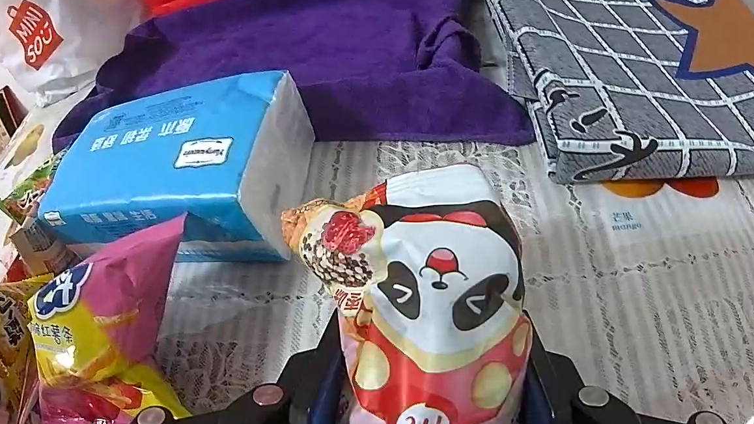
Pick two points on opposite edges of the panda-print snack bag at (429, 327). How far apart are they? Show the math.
Real span ≈ 4.3 cm
Edge pixels: (341, 342), (527, 312)
Span in pixels = √((527 - 341)² + (342 - 312)²) = 188 px
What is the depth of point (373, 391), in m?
0.08
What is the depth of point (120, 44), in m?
0.34
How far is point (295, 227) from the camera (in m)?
0.10
